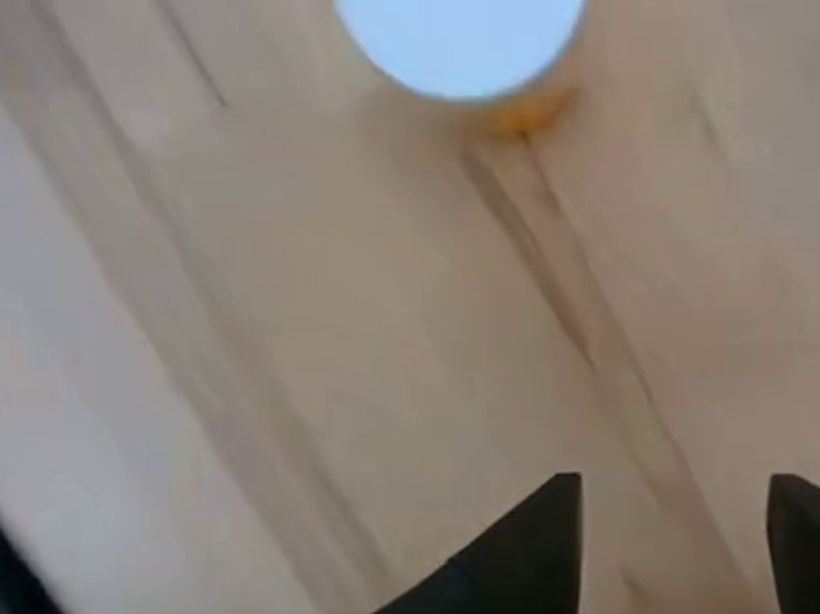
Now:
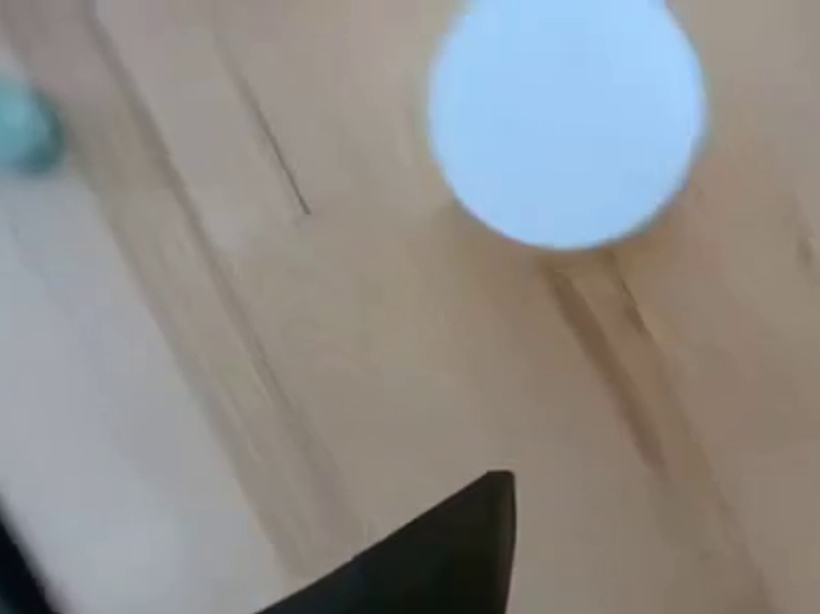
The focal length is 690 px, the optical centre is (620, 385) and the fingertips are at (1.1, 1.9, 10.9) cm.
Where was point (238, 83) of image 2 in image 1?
out of view
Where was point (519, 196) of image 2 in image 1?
[426, 43]
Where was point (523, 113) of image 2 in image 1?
out of view
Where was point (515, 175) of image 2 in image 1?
[415, 24]
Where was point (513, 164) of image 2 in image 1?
[412, 13]
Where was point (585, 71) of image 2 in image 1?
out of view
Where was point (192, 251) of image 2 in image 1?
[110, 152]
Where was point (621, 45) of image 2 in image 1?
out of view
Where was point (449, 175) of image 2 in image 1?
[356, 33]
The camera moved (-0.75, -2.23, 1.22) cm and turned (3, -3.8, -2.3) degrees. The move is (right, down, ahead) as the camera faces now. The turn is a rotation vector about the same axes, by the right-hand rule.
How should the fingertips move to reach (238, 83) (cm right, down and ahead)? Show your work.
Match in image 1: out of view, so can't triangulate
Estimated depth ≈ 17.3 cm
Right of the camera = (x - centre x) · depth / focal length = (238 - 620) · 17.3 / 690 = -9.6 cm
Down from the camera = (y - centre y) · depth / focal length = (83 - 385) · 17.3 / 690 = -7.6 cm
Offset = (right, down, depth) - fingertips = (-9.6, -7.6, 17.3) - (1.1, 1.9, 10.9) = (-10.7, -9.5, 6.4) cm
Would the fingertips close on that exact spot? no
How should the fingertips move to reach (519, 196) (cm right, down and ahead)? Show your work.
Match in image 1: (426, 43)
Lens distortion: small
Without the rotation = (426, 43) rotated by (-3, 3.8, 2.3) degrees = (491, 85)
Parallax in y = 85 - 196 = -111 px
Pixels from centre = 85 - 385 = -300 px
Depth = (focal length · move down - pixels from centre · move ahead) / parallax = (690 · (-2.23) - (-300) · 1.22) / (-111) = (-1538.7 - (-366)) / (-111) = -1172.7 / (-111) = 10.6 cm
Right of the camera = (x - centre x) · depth / focal length = (519 - 620) · 10.6 / 690 = -1.6 cm
Down from the camera = (y - centre y) · depth / focal length = (196 - 385) · 10.6 / 690 = -2.9 cm
Offset = (right, down, depth) - fingertips = (-1.6, -2.9, 10.6) - (1.1, 1.9, 10.9) = (-2.7, -4.8, -0.3) cm
Would the fingertips close on that exact spot? no
